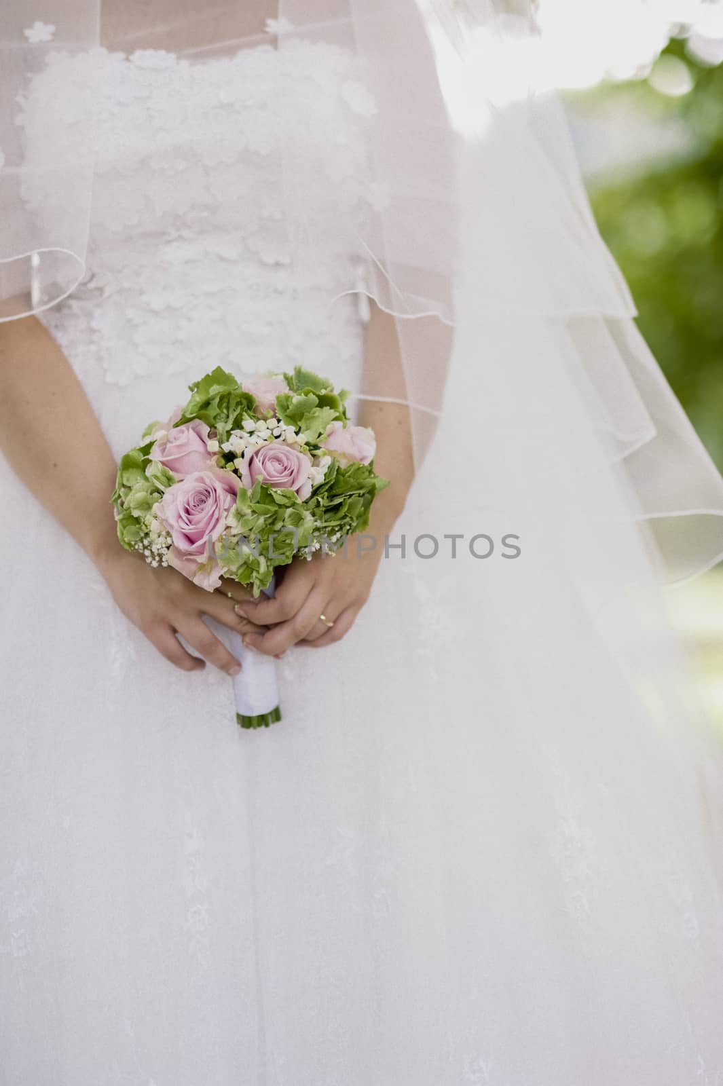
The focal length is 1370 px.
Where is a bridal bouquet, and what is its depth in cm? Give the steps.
Pixel: (246, 493)
Edge pixels: (237, 718), (299, 366)
Span in pixels = √((299 - 237)² + (718 - 366)²) = 357 px
Physical span ≈ 28.5 cm
Distance = focal length × physical span / span in pixels = 1370 × 28.5 / 357 = 109.4 cm
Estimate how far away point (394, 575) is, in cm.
124.0
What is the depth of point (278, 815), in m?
1.151
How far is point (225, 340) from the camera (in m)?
1.251
